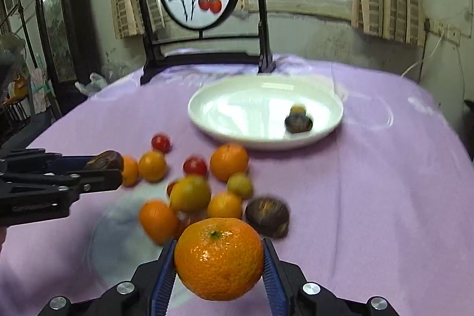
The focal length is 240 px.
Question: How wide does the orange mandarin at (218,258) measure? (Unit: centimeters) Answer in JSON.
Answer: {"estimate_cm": 4.2}

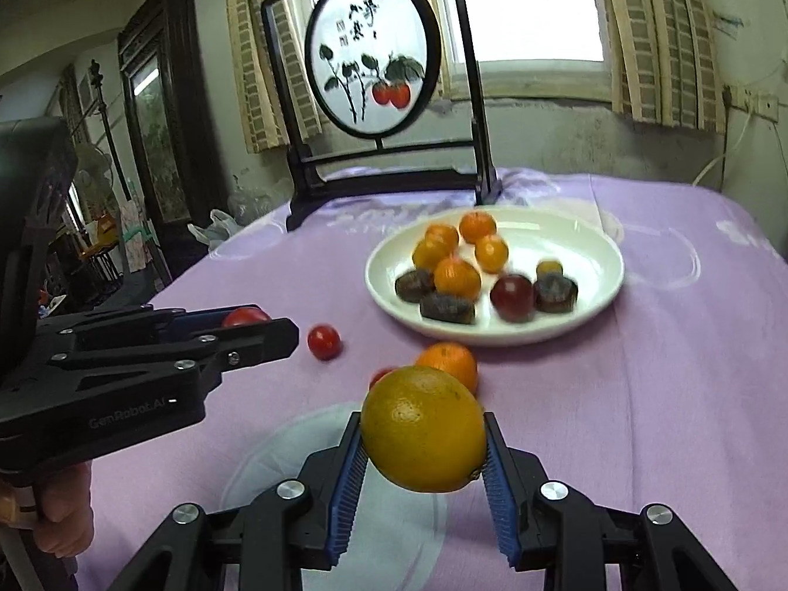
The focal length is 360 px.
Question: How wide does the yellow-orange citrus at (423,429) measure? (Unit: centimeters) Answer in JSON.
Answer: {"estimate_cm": 3.6}

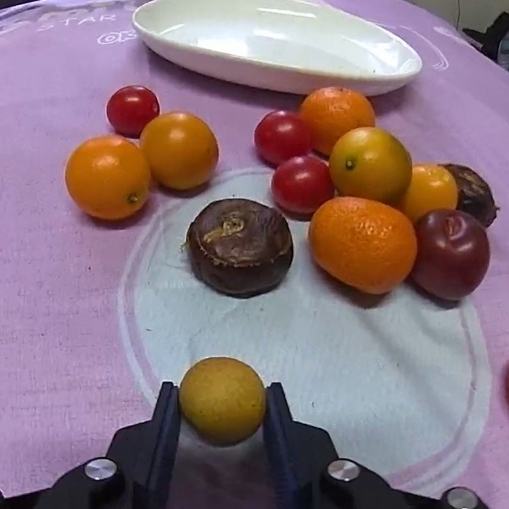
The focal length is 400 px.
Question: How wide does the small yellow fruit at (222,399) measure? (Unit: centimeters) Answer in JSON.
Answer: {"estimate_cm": 2.5}

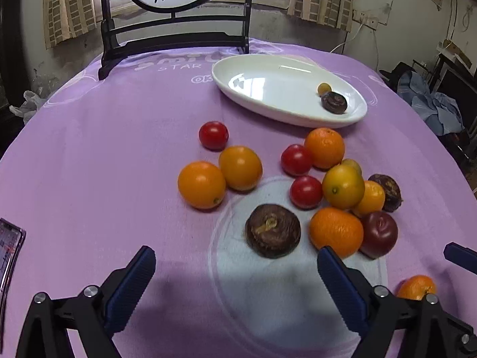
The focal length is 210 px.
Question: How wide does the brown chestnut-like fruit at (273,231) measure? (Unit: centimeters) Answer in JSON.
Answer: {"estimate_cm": 4.1}

